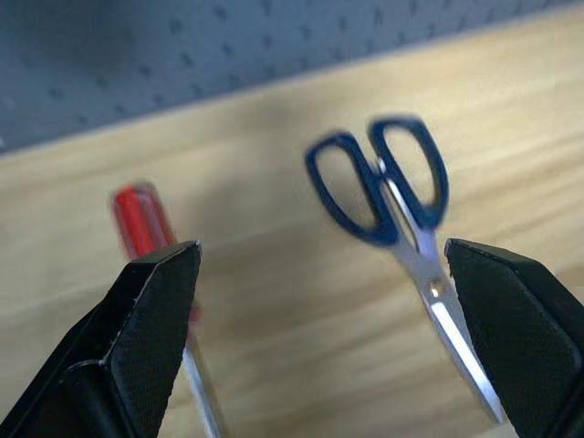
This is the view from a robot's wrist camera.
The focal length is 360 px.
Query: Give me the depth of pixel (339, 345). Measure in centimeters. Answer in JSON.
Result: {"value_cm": 19.1}
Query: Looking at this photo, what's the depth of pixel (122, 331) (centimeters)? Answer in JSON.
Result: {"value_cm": 6.2}
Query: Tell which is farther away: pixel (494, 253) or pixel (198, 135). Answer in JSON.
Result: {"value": "pixel (198, 135)"}
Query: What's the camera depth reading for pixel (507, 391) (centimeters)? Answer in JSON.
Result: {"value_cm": 7.6}
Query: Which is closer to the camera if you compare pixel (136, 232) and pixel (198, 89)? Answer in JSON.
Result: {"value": "pixel (136, 232)"}
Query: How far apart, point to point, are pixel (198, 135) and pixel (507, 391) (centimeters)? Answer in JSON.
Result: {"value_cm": 21.5}
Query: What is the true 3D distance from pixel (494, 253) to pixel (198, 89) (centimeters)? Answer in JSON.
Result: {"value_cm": 20.8}
